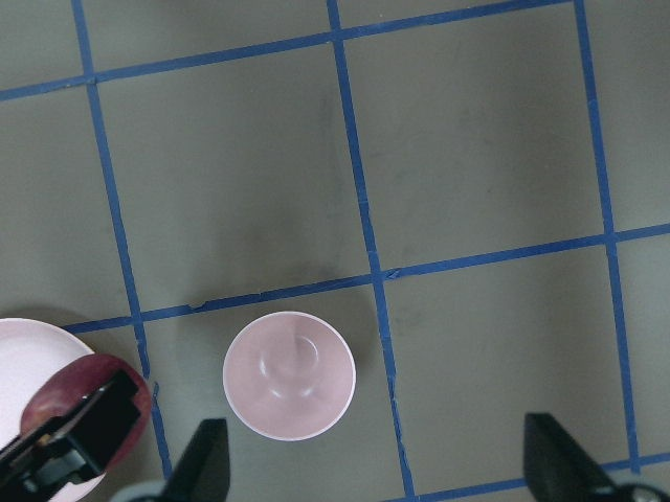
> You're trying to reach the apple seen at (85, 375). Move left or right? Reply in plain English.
To bring the tool in line with the apple seen at (85, 375), nudge it left.
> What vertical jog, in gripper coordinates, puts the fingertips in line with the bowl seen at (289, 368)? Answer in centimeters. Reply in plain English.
The gripper's vertical error to the bowl seen at (289, 368), expressed in its own frame, is 9.4 centimetres down.
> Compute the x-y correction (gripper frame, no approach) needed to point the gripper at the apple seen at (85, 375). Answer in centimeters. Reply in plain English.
The alignment correction needed for the apple seen at (85, 375) in the end effector's frame is 18.6 centimetres to the left and 4.4 centimetres down.
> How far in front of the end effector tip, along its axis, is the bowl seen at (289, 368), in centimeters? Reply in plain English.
Counting only the direction the gripper points, the bowl seen at (289, 368) is ahead of the jaw tips by 32.4 centimetres.
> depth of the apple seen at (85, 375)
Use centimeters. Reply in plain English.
In camera coordinates, the apple seen at (85, 375) has a depth of 33.2 centimetres.
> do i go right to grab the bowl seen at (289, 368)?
no
